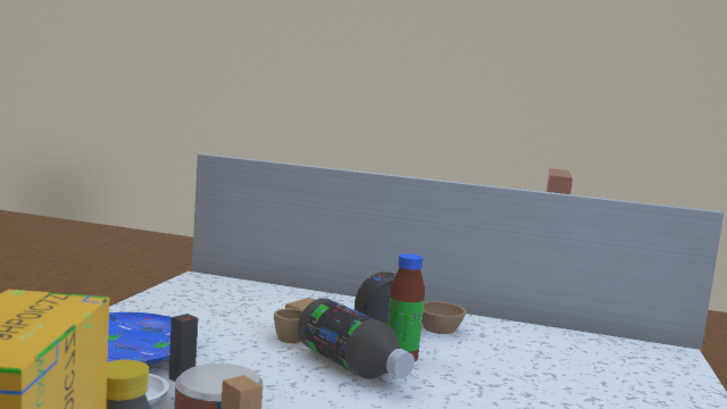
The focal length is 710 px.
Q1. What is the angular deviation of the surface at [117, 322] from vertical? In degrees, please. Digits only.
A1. 62

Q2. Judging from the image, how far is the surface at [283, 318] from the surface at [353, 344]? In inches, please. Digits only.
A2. 5

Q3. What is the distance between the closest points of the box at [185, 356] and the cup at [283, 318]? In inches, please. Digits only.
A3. 6

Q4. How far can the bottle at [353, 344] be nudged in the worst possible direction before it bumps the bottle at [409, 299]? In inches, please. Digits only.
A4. 1

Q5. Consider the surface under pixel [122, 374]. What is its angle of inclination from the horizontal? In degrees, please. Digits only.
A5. 2

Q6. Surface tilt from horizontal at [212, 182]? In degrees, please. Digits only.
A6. 90

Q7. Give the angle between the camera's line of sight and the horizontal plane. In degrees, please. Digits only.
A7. 9

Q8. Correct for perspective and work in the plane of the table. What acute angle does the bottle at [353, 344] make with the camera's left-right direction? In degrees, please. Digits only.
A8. 50

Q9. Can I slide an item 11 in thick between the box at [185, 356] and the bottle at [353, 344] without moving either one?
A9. no

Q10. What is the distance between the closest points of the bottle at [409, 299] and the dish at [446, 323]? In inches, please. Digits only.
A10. 3

